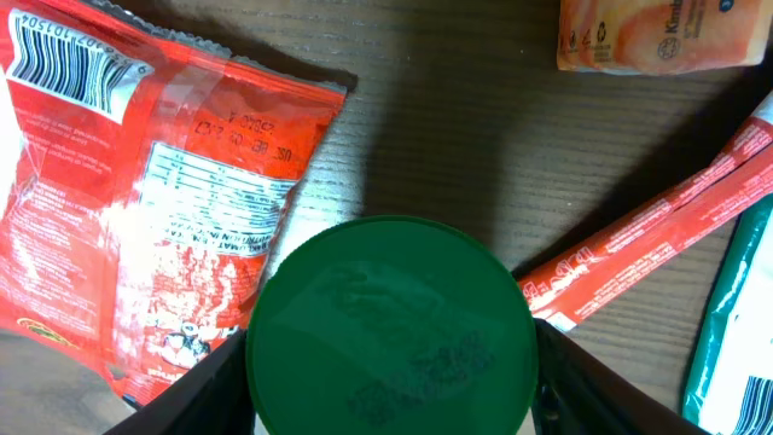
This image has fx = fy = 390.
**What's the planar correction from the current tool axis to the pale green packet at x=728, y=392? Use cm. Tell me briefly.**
Move the gripper 13.5 cm right and 5.5 cm down.

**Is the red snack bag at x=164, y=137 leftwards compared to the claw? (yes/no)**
yes

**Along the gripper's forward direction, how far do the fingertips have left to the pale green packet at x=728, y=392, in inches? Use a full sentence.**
The pale green packet at x=728, y=392 lies ahead of the gripper tips, along the gripper axis, by 1.5 in.

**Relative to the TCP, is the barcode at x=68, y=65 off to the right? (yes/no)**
no

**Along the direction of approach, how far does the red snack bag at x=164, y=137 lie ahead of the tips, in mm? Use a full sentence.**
The red snack bag at x=164, y=137 lies ahead of the gripper tips, along the gripper axis, by 42 mm.

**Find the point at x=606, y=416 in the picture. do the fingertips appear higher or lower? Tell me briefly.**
In the picture, the fingertips appear higher than the point at x=606, y=416.

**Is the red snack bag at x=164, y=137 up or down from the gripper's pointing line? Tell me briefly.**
You'd move up.

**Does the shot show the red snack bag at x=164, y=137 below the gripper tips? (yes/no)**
No.

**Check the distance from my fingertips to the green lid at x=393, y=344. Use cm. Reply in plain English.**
Straight-line range from the fingertips to the green lid at x=393, y=344: 2.8 cm.

